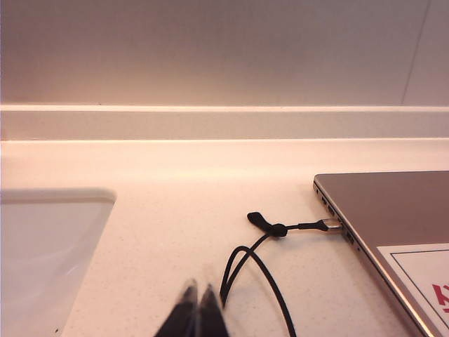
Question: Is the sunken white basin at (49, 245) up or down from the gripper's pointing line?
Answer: down

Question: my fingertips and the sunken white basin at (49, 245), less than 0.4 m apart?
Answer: yes

